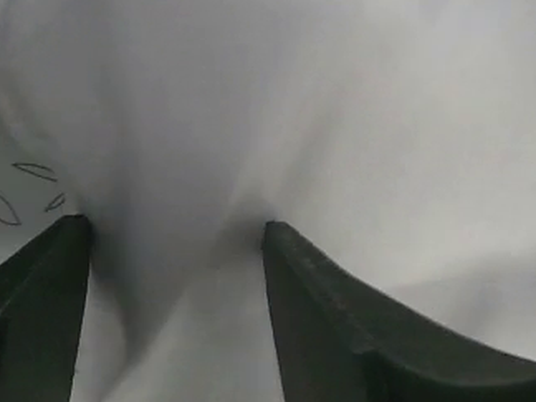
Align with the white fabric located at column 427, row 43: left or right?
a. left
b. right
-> b
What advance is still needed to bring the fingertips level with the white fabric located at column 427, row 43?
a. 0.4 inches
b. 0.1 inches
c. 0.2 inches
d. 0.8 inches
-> d
